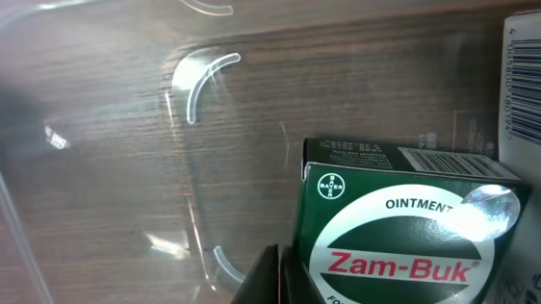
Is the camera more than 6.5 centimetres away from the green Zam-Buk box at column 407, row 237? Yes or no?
Yes
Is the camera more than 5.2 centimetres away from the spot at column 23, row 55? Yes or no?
Yes
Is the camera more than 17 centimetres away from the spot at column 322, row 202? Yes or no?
No
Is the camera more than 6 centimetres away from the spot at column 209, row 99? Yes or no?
Yes
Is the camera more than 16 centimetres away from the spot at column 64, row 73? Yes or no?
No
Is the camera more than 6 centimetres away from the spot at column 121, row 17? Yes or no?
Yes
